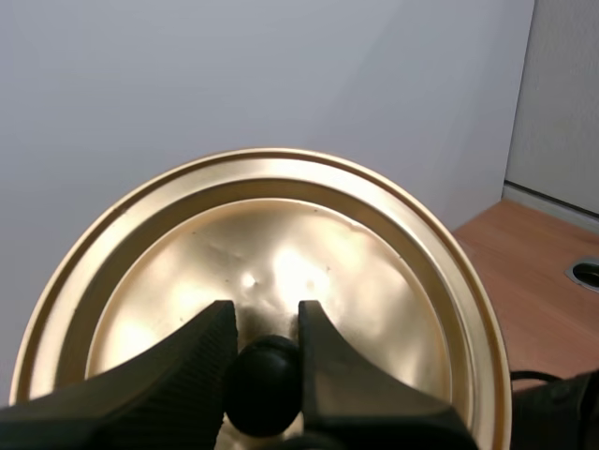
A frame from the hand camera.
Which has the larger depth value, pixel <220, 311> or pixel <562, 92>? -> Of pixel <220, 311> and pixel <562, 92>, the more remote from the camera is pixel <562, 92>.
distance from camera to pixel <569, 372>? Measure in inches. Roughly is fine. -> The estimated depth of pixel <569, 372> from the camera is 18 inches.
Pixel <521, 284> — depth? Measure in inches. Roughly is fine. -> Pixel <521, 284> is at a depth of 23 inches.
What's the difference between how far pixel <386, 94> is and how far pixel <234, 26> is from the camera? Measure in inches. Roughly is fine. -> Behind pixel <234, 26>, at a greater camera distance, sits pixel <386, 94>, by 5 inches.
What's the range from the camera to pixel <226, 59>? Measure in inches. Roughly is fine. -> The camera sees pixel <226, 59> at a depth of 13 inches.
